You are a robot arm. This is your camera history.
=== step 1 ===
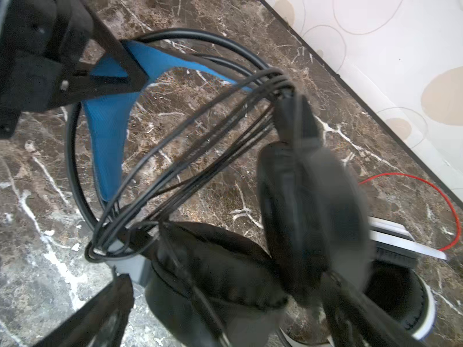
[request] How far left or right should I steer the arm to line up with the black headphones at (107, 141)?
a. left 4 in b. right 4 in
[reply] a
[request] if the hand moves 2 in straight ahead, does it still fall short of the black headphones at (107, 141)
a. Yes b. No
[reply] a
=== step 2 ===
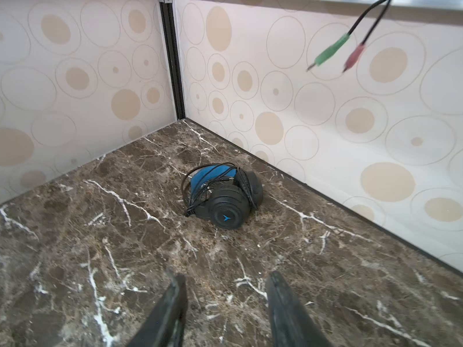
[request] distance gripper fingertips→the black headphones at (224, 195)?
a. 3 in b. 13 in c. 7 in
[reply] b
